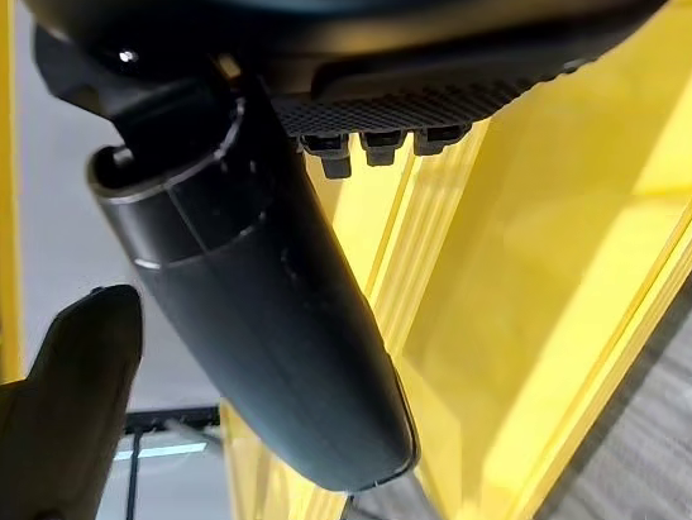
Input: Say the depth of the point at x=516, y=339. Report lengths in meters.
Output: 0.608m
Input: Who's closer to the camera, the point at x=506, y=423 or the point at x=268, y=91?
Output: The point at x=268, y=91
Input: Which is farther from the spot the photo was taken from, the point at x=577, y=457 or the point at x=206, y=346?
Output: The point at x=577, y=457
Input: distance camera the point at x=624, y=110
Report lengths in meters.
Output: 0.505m
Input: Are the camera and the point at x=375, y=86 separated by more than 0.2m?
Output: No
